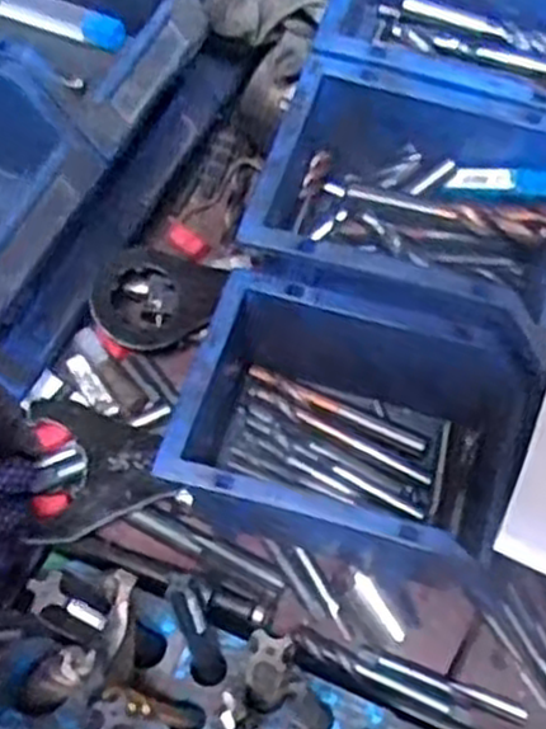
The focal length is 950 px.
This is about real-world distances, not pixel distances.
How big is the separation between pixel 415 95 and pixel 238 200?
146mm

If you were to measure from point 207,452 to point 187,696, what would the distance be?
0.118 meters

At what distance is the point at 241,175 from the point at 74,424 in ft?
0.626

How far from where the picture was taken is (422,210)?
451 millimetres

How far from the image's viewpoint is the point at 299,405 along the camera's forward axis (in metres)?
0.458

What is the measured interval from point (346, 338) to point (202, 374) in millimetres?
72

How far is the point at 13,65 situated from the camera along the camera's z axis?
1.402 feet

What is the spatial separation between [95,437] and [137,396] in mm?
41

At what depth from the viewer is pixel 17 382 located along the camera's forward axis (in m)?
0.466

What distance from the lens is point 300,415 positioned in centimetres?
45.6

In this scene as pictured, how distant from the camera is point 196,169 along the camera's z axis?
1.857 feet

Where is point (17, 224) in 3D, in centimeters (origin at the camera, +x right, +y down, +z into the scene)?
(-11.7, -6.4, 43.5)

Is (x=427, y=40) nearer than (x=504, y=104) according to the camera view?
No

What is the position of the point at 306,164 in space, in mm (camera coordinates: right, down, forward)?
(16, -99, 482)

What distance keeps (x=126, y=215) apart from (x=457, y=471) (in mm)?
219

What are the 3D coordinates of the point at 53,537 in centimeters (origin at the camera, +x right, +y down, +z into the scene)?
(-10.3, 8.1, 43.7)

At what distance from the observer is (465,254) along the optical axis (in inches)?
18.25

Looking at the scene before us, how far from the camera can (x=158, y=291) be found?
0.503 metres

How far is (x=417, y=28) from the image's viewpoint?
508 millimetres

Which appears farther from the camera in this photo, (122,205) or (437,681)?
(122,205)
